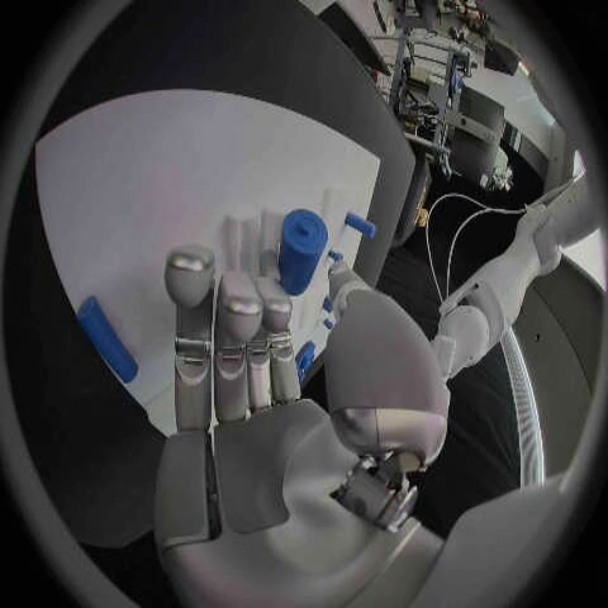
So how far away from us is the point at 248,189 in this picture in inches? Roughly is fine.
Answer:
about 4 inches
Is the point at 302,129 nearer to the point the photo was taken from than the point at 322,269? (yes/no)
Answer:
yes
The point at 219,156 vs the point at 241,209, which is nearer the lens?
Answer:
the point at 219,156
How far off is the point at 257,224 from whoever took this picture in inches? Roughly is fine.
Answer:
about 5 inches
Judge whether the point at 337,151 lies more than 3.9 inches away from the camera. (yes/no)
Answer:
yes
